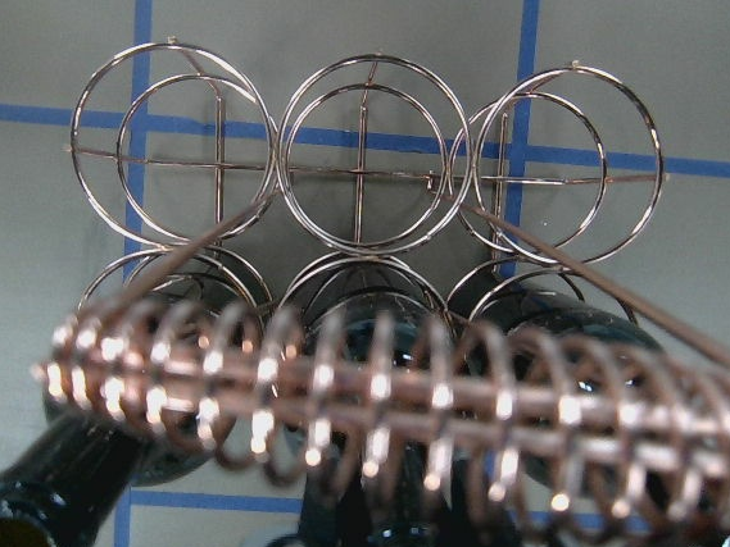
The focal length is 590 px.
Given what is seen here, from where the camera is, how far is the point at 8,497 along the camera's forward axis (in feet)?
0.396

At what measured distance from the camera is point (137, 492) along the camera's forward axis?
15.02 inches

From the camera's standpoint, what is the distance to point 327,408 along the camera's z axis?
0.332 ft

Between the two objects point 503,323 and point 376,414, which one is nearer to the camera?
point 376,414

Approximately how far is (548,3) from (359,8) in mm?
117

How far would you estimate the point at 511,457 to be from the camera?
13.1 cm

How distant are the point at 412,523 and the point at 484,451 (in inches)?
0.88

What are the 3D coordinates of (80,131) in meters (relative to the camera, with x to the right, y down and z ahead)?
(-0.173, -0.087, 0.357)

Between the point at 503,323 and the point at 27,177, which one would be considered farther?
the point at 27,177

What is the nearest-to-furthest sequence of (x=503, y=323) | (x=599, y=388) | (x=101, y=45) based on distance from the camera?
1. (x=599, y=388)
2. (x=503, y=323)
3. (x=101, y=45)

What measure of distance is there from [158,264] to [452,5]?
0.239 metres

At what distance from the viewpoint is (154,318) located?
0.181 m

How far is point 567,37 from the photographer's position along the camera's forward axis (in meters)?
0.371

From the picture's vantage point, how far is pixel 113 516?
0.382 meters

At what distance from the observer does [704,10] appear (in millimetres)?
374

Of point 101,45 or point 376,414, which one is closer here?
point 376,414

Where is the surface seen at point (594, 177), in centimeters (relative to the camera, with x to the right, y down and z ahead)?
(14.6, -6.1, 38.0)

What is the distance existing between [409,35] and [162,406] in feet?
0.956

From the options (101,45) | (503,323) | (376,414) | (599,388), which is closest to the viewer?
(376,414)

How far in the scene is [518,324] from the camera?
27.4 centimetres

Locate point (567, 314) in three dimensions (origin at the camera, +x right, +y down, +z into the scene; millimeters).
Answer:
(82, 17, 242)

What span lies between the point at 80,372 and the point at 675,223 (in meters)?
0.365

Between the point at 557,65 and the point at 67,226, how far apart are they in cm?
32.0
